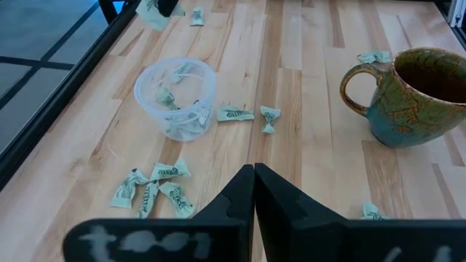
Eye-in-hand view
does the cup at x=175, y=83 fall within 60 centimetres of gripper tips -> Yes
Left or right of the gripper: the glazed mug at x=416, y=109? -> I'm going with right.
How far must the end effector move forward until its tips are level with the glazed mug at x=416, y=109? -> 15.9 centimetres.
